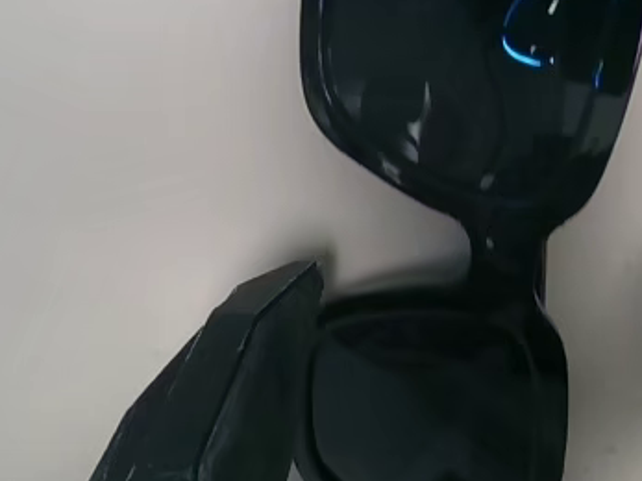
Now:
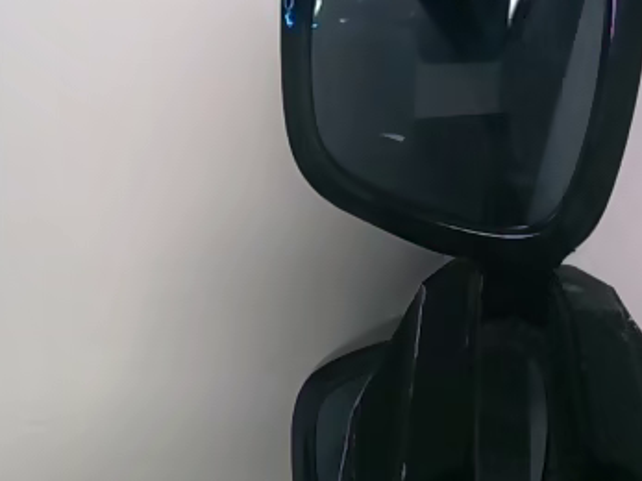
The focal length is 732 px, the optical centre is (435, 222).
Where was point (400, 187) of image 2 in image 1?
moved
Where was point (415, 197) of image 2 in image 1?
moved
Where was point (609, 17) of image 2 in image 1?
moved
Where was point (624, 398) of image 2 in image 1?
on the gripper
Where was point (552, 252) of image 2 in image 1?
on the gripper
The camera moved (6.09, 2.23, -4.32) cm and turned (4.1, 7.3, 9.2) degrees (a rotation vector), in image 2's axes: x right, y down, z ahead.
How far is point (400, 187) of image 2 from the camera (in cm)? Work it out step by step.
In image 1: it moved, so can't triangulate
Depth ≈ 11.9 cm
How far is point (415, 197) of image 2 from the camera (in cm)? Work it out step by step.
In image 1: it moved, so can't triangulate
Depth ≈ 11.9 cm
